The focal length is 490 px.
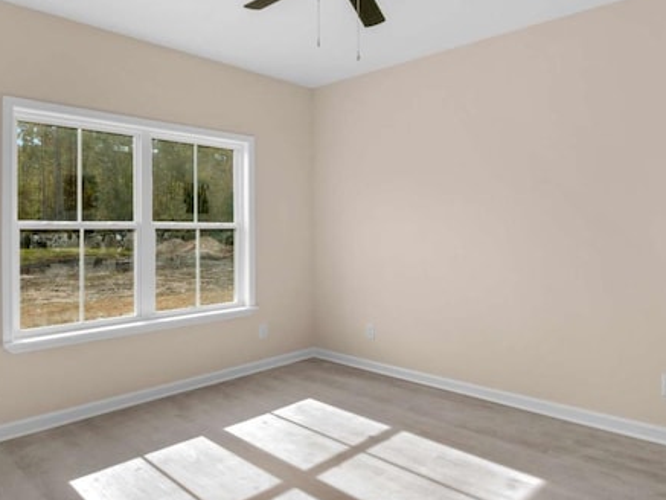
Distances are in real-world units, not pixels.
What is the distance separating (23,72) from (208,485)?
9.09 feet

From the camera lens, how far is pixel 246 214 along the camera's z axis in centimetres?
455

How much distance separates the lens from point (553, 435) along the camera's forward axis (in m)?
3.07

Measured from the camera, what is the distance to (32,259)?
3.40 metres

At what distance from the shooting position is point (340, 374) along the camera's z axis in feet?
14.6

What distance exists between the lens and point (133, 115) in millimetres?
3739

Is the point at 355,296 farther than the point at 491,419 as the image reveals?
Yes

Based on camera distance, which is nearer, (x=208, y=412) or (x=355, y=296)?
(x=208, y=412)

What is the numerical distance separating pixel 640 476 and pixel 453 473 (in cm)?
96

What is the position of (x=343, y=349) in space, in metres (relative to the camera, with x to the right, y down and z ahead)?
(0.11, 0.97, 4.84)

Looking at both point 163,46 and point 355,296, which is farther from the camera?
point 355,296

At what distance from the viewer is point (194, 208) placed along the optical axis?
14.0ft

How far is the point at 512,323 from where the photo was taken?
3585 mm

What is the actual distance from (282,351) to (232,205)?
148 centimetres

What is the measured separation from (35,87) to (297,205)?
2398mm

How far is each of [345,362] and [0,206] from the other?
3.05 metres

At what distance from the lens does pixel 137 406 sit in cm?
374

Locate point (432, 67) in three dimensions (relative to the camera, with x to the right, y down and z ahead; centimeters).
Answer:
(83, -151, 399)

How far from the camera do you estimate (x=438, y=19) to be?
329cm

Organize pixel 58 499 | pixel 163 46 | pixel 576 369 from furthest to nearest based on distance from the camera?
pixel 163 46 → pixel 576 369 → pixel 58 499

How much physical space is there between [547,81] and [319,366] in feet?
10.2

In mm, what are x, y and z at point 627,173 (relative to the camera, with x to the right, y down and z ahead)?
(1859, -486, 3004)

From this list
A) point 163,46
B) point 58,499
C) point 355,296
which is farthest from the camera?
point 355,296
